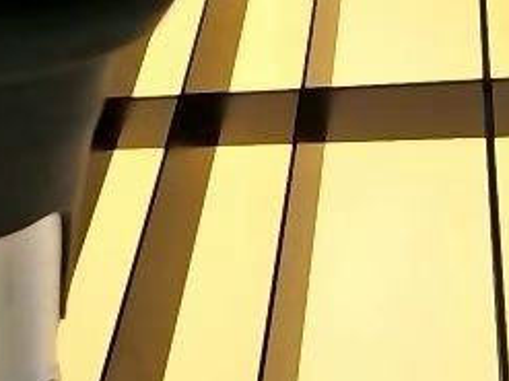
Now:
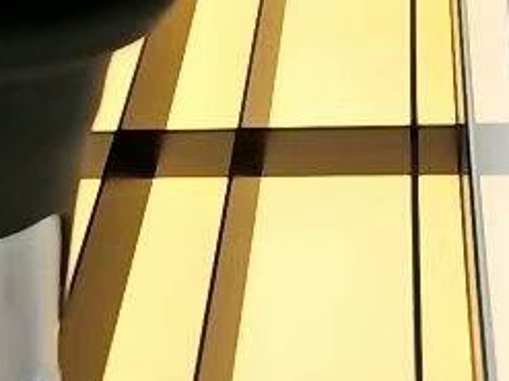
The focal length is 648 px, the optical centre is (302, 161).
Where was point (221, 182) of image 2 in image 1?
[285, 149]
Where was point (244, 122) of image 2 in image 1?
[307, 82]
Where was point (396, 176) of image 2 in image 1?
[470, 138]
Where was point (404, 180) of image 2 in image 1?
[479, 140]
